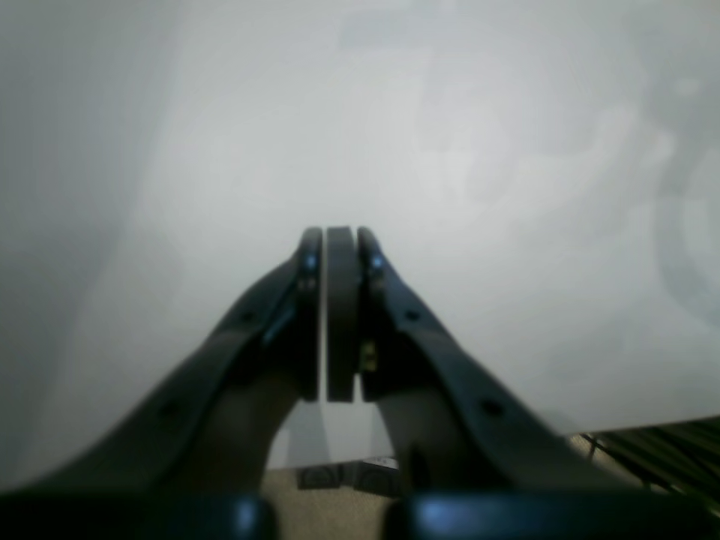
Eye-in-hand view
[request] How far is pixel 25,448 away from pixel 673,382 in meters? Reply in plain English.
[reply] The distance from pixel 25,448 to pixel 673,382 is 0.295 meters.
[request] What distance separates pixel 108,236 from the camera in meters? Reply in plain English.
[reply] The camera depth at pixel 108,236 is 0.187 meters.
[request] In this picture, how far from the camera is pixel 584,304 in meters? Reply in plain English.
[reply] The depth of pixel 584,304 is 0.174 meters.
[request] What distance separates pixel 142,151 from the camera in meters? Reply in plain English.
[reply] By my estimate, pixel 142,151 is 0.187 meters from the camera.
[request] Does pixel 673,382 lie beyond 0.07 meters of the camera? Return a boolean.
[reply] True
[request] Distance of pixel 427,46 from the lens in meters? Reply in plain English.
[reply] By my estimate, pixel 427,46 is 0.181 meters from the camera.
